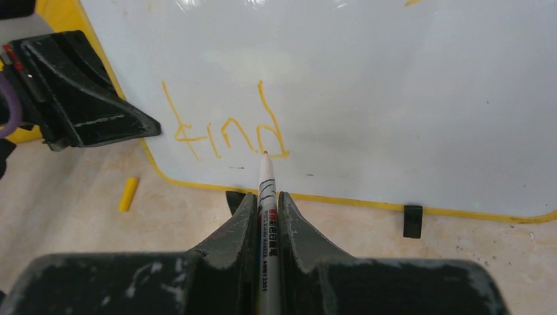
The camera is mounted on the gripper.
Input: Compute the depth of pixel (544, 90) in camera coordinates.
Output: 0.15 m
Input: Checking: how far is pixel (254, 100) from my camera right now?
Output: 0.22 m
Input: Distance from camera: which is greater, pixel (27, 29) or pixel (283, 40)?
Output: pixel (27, 29)
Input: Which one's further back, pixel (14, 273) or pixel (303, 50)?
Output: pixel (14, 273)
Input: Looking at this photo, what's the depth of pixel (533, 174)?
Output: 0.18 m
